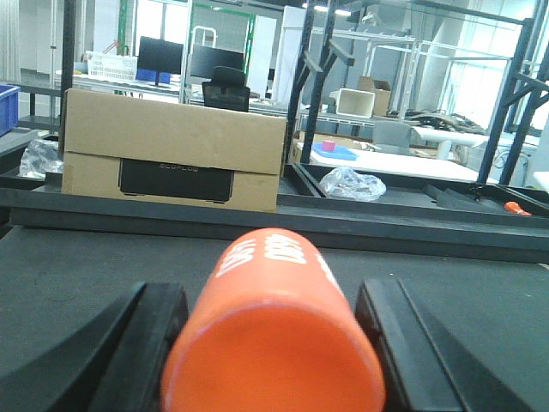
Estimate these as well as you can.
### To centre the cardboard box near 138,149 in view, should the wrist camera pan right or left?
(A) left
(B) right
A

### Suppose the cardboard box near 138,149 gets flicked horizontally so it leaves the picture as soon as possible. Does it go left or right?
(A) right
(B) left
B

